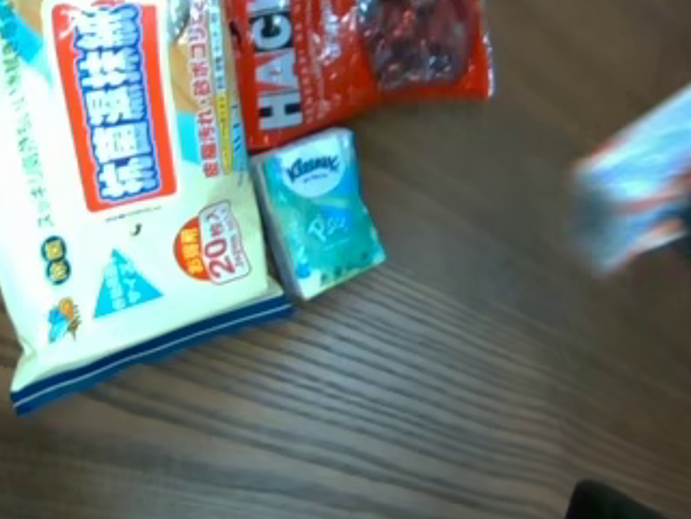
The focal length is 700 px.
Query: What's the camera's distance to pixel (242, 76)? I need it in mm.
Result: 327mm
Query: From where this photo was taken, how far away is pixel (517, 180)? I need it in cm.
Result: 46.3cm
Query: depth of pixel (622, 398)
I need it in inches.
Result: 21.6in
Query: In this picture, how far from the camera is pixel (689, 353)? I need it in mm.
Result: 594mm
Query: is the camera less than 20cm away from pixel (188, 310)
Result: no
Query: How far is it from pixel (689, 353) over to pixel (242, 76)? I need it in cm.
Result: 43.8cm
